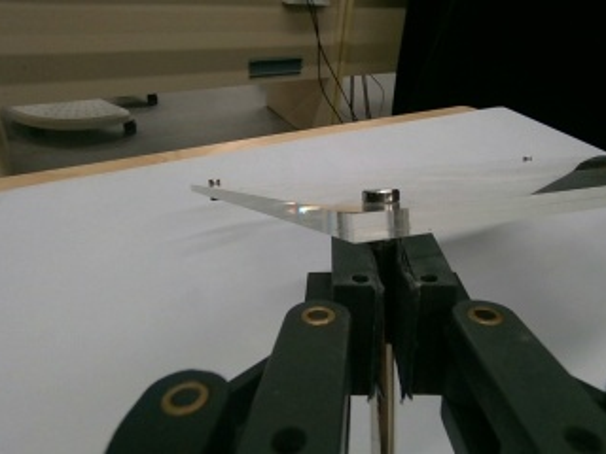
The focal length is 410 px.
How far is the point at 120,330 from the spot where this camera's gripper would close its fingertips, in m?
0.184

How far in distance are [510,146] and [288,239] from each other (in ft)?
1.114

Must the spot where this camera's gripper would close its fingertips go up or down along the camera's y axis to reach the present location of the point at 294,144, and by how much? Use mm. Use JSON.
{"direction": "up", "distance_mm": 97}

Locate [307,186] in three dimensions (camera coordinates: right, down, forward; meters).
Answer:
(0.005, -0.037, 0.379)

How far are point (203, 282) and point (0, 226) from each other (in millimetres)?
158

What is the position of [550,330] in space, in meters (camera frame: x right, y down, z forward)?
(0.161, 0.067, 0.255)

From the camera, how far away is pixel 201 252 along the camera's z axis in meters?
0.298

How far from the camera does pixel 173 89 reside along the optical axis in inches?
53.72

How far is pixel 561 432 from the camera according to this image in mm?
45

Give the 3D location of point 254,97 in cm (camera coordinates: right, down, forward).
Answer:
(-24.5, -67.1, 215.0)

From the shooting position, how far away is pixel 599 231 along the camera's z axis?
0.350 m

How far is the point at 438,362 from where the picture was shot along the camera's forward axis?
0.256 feet

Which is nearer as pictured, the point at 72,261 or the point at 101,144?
the point at 72,261

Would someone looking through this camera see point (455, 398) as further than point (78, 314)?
No

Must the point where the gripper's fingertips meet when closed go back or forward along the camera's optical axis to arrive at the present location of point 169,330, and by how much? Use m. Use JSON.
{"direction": "forward", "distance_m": 0.129}

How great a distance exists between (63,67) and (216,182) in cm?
109.8

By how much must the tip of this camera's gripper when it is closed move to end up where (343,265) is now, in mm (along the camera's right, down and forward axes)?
(-10, 1, -26)

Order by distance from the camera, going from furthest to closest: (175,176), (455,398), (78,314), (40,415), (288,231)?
(175,176), (288,231), (78,314), (40,415), (455,398)

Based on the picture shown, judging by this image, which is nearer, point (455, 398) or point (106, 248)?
point (455, 398)

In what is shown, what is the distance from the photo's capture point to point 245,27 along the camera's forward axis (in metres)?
1.340

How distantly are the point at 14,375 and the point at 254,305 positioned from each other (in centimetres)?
12.5

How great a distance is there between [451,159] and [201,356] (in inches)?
13.51

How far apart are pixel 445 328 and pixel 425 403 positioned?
6.23 inches

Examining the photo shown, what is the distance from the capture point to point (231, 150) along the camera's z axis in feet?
1.437

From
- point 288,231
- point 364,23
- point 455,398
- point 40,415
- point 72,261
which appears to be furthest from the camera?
point 364,23

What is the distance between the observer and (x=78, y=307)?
0.252 meters

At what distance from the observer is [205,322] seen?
0.811ft
